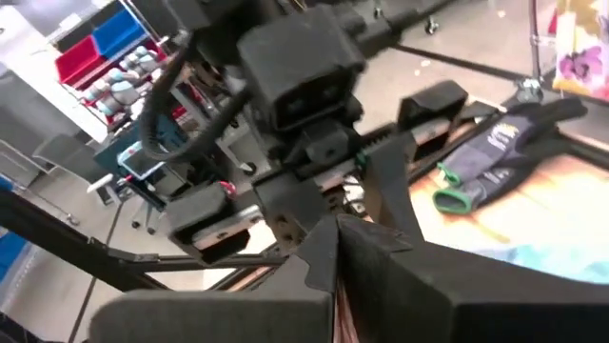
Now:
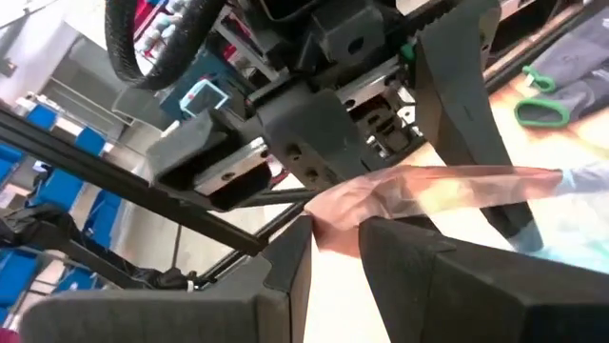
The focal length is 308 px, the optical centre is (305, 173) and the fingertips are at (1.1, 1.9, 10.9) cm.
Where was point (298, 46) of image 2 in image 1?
[290, 147]
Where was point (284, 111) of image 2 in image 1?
[280, 192]
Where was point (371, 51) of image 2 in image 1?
[338, 156]
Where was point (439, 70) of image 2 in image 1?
[380, 174]
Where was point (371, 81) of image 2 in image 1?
[336, 174]
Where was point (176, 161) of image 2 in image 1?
[192, 220]
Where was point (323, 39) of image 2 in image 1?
[309, 146]
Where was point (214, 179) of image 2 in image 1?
[210, 237]
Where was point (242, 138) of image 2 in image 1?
[235, 206]
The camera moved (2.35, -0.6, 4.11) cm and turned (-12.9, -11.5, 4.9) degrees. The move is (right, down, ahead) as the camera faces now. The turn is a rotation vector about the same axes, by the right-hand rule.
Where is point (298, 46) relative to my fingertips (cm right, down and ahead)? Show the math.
Match in image 1: (290, 147)
Lens distortion: small
Corrected for the turn = (290, 147) rotated by (12.9, 11.5, -4.9) degrees = (348, 73)
Parallax in x = 348 - 298 = 50 px
Pixels from centre = 348 - 305 = 43 px
Depth = (focal length × move right - pixels from centre × move ahead) / parallax = (308 × 2.35 - 43 × 4.11) / 50 = (723.8 - 176.73) / 50 = 547.07 / 50 = 10.9 cm
Right of the camera = (x - centre x) × depth / focal length = (298 - 305) × 10.9 / 308 = -0.2 cm
Down from the camera = (y - centre y) × depth / focal length = (46 - 173) × 10.9 / 308 = -4.5 cm
Offset = (right, down, depth) - fingertips = (-0.2, -4.5, 10.9) - (1.1, 1.9, 10.9) = (-1.3, -6.4, 0.0) cm
Between the fingers? no
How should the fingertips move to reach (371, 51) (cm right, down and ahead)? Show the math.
Match in image 1: (338, 156)
Lens distortion: small
Corrected for the turn = (338, 156) rotated by (12.9, 11.5, -4.9) degrees = (401, 76)
Parallax in x = 401 - 371 = 30 px
Pixels from centre = 401 - 305 = 96 px
Depth = (focal length × move right - pixels from centre × move ahead) / parallax = (308 × 2.35 - 96 × 4.11) / 30 = (723.8 - 394.56) / 30 = 329.24 / 30 = 11.0 cm
Right of the camera = (x - centre x) × depth / focal length = (371 - 305) × 11.0 / 308 = 2.4 cm
Down from the camera = (y - centre y) × depth / focal length = (51 - 173) × 11.0 / 308 = -4.4 cm
Offset = (right, down, depth) - fingertips = (2.4, -4.4, 11.0) - (1.1, 1.9, 10.9) = (1.3, -6.3, 0.1) cm
Between the fingers? no
